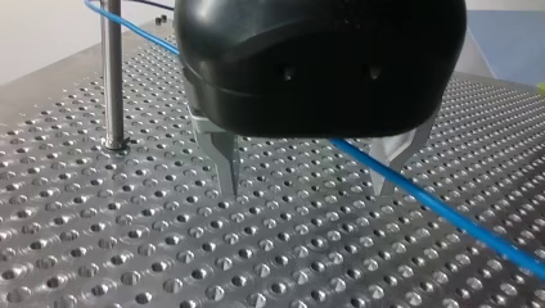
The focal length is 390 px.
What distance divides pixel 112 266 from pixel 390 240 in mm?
159

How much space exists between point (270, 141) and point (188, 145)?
0.070 meters

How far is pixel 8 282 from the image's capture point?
171 mm

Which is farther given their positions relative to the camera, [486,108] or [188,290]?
[486,108]

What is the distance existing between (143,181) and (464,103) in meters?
0.455

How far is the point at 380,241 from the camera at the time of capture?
24.0 centimetres

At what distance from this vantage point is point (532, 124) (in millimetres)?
505

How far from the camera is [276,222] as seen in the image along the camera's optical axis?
24.0cm

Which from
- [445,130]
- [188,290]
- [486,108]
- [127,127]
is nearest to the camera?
[188,290]

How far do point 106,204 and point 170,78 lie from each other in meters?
0.234

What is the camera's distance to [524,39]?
967mm

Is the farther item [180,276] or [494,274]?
[494,274]

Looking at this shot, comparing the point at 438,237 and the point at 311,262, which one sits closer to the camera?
the point at 311,262

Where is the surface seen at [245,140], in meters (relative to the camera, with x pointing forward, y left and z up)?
(0.335, 0.027, 0.022)

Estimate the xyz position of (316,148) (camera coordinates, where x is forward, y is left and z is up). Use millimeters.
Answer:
(339, -35, 16)

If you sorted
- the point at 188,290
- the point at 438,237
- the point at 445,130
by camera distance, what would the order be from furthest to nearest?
1. the point at 445,130
2. the point at 438,237
3. the point at 188,290

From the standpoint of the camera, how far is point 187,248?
20.8 centimetres

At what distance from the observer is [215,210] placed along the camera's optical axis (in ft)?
0.785

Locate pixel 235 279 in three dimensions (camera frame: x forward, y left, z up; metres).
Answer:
(0.195, 0.021, -0.057)

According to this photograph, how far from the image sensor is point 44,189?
0.756 ft

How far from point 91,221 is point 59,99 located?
0.578 ft

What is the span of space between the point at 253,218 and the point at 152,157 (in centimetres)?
9.6

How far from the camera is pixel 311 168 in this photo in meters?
0.306
